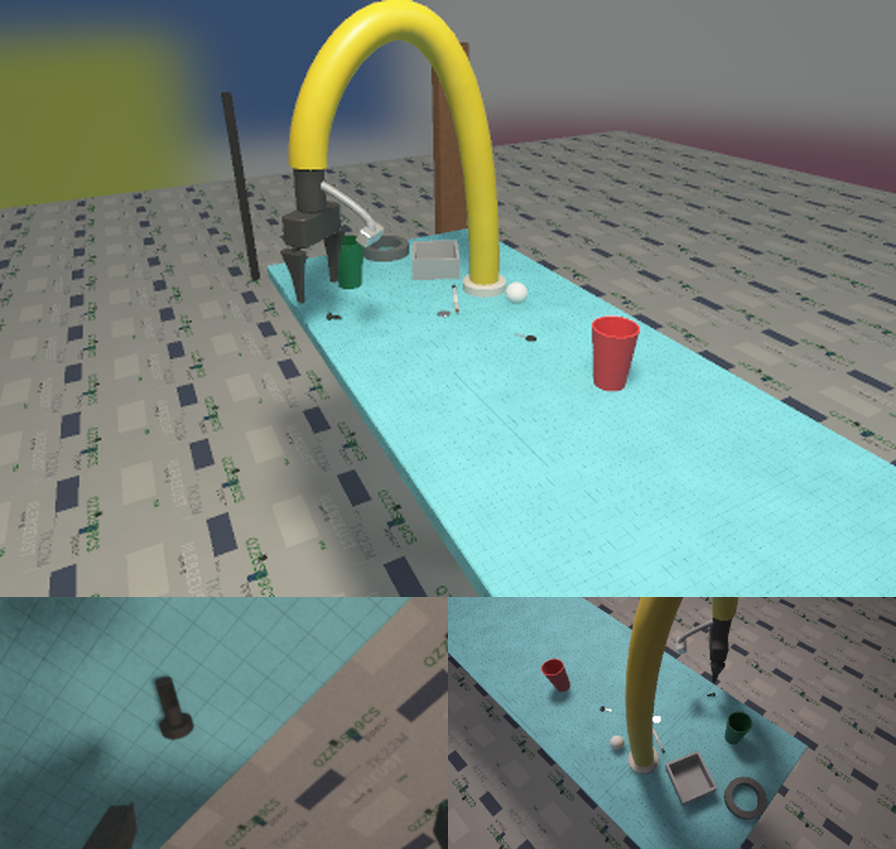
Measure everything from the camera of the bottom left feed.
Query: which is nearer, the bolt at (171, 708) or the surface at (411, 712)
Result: bolt at (171, 708)
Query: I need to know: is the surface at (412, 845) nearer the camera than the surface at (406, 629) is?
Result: no
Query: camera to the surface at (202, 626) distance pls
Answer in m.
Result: 0.191
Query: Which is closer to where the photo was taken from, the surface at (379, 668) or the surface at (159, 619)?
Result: surface at (159, 619)
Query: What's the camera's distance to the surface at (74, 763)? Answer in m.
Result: 0.233
